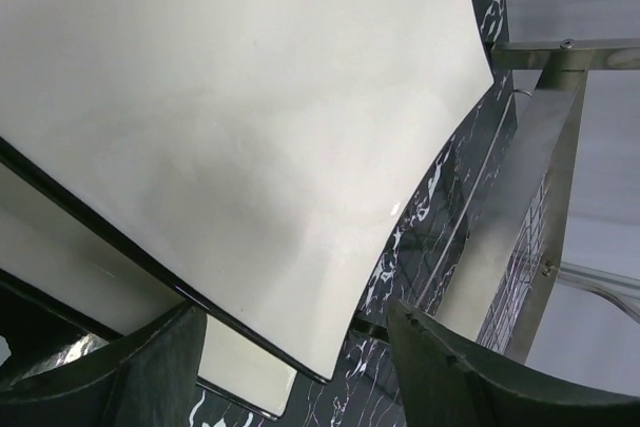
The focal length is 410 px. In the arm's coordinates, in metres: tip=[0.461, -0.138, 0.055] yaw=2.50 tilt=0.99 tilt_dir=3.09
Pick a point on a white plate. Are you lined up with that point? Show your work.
White plate: pixel (256, 139)
Where the gripper would land, going straight down: (255, 292)
Gap right in the picture ≈ 0.007 m
Gap up in the picture ≈ 0.058 m
Picture right, in the arm's axes = (cos(yaw), sin(yaw)) = (cos(2.50), sin(2.50)) = (-0.801, 0.598)
Picture up, in the arm's axes = (-sin(yaw), cos(yaw)) = (-0.598, -0.801)
Move = gap right * picture right + gap up * picture up = 0.007 * (-0.801, 0.598) + 0.058 * (-0.598, -0.801) = (-0.040, -0.042) m
Target = tip + move = (0.461, -0.138) + (-0.040, -0.042) = (0.421, -0.180) m
Length of the move = sqrt((-0.040)^2 + (-0.042)^2) = 0.058 m
Lined up (within 0.02 m)? 0.058 >= 0.02, so no
